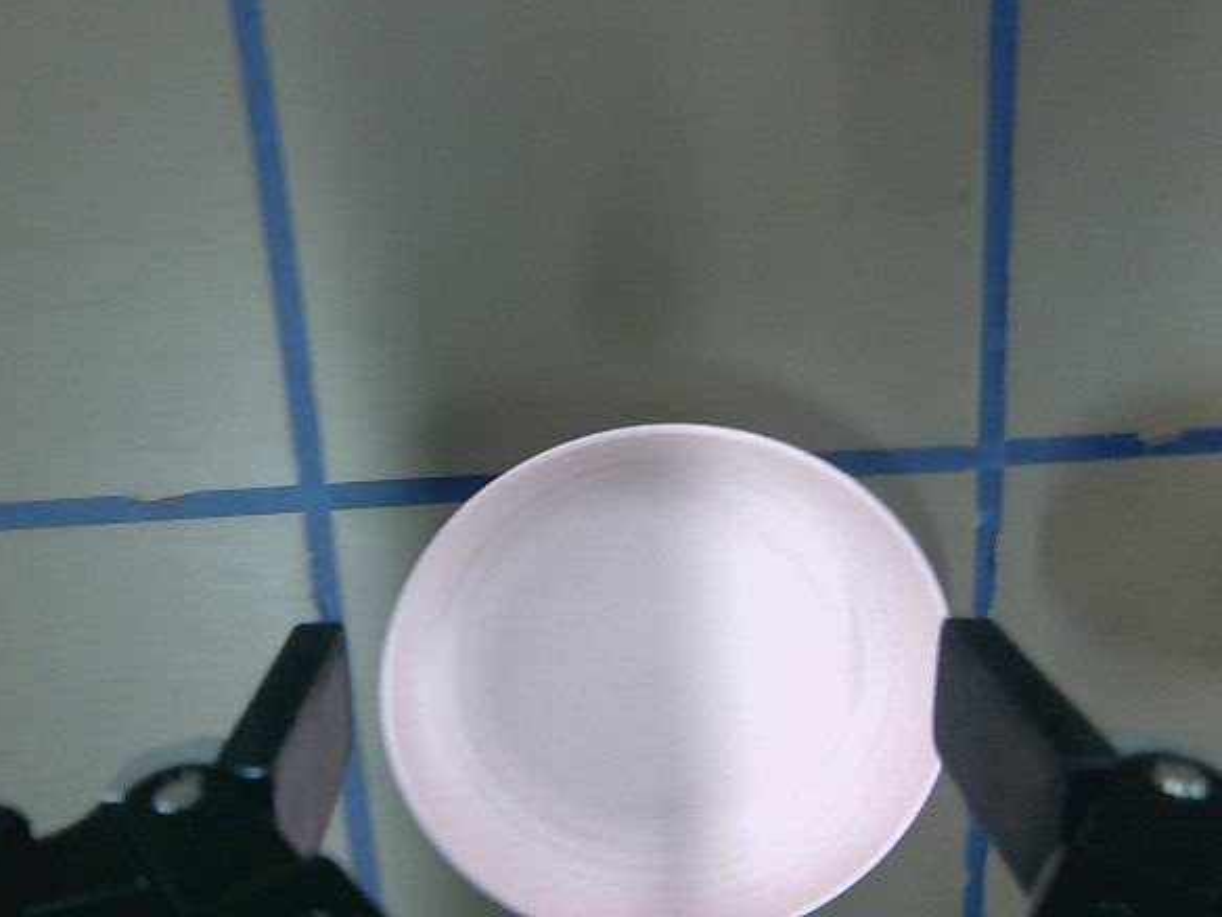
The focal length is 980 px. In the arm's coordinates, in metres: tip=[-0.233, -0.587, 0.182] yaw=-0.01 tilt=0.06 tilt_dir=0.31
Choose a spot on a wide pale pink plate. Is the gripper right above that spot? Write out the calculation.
Wide pale pink plate: at (658, 681)
Spot straight below the gripper: (585, 438)
Gap right in the image ≈ 0.026 m
Gap up in the image ≈ -0.098 m
Image right, in the arm's axes = (cos(yaw), sin(yaw)) = (cos(-0.01), sin(-0.01)) = (1.000, -0.010)
Image up, in the arm's axes = (-sin(yaw), cos(yaw)) = (0.010, 1.000)
Move = gap right × image right + gap up × image up = 0.026 × (1.000, -0.010) + (-0.098) × (0.010, 1.000) = (0.025, -0.098) m
New position = tip + move = (-0.233, -0.587) + (0.025, -0.098) = (-0.208, -0.685) m
Length of the move = √(0.025² + (-0.098)²) = 0.101 m
Lined up (within 0.02 m)? 0.101 ≥ 0.02, so no
